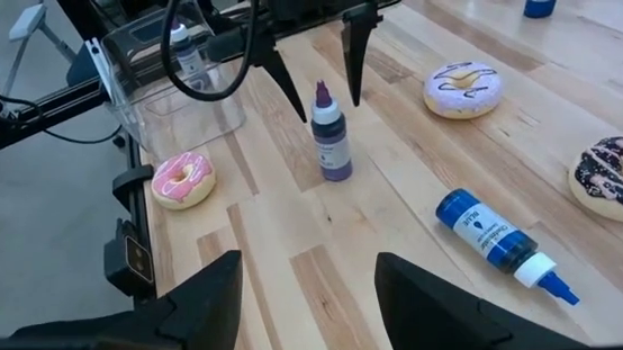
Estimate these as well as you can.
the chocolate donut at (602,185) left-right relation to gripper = right
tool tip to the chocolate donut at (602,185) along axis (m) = 0.191
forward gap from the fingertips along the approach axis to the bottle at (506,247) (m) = 0.160
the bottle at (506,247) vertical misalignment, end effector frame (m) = down by 0.076
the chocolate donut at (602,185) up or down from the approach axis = down
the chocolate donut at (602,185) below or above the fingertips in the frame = above
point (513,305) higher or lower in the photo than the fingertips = lower
